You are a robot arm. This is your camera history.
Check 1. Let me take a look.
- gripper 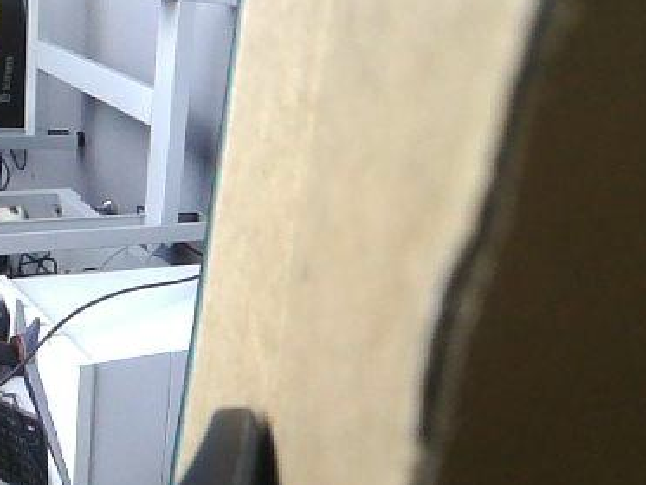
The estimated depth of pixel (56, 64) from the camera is 2.6 m.
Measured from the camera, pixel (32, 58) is 2.7 m away.
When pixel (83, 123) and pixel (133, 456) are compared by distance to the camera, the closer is pixel (133, 456).
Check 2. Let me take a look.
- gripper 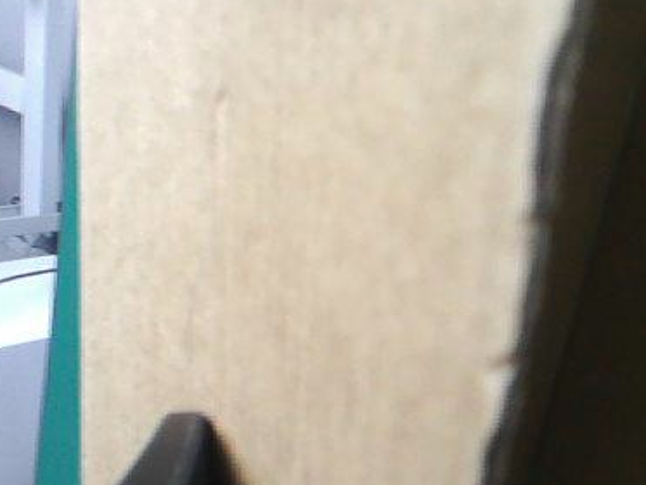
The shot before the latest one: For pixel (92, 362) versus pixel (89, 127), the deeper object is pixel (89, 127).
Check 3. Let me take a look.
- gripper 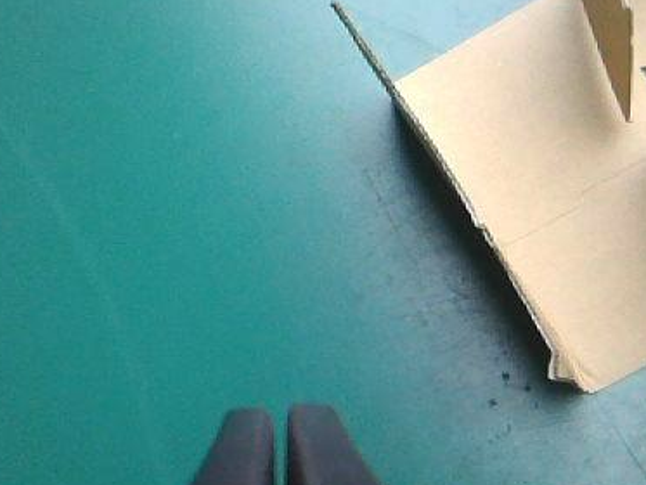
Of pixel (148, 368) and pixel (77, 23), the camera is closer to pixel (148, 368).
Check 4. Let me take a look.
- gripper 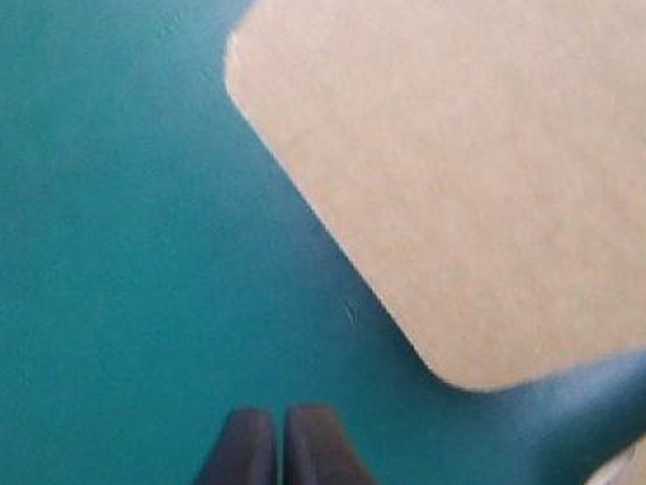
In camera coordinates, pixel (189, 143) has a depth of 0.3 m.
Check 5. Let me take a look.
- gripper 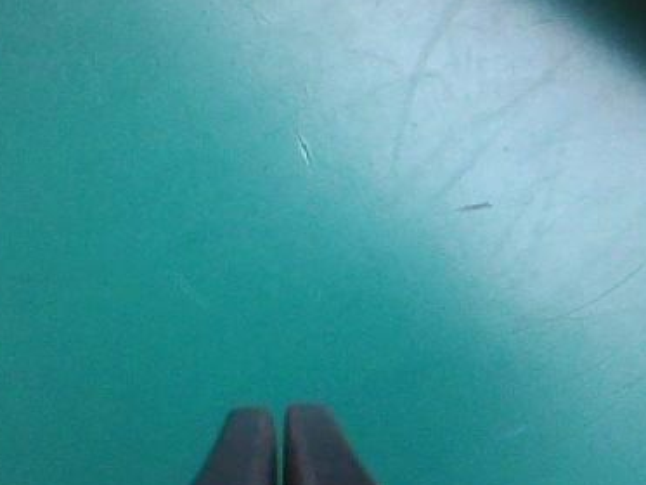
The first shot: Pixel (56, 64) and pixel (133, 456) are 1.6 m apart.
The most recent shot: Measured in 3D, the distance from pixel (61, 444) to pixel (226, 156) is 0.1 m.
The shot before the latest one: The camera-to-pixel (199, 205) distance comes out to 0.3 m.
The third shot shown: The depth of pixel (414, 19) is 0.4 m.
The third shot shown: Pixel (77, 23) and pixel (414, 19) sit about 0.2 m from each other.
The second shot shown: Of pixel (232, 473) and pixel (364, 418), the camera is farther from pixel (232, 473).
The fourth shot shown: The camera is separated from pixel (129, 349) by 0.3 m.
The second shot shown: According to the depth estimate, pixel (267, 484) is 0.1 m from the camera.
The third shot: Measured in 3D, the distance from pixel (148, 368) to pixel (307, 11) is 0.2 m.
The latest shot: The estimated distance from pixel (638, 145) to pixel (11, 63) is 0.2 m.
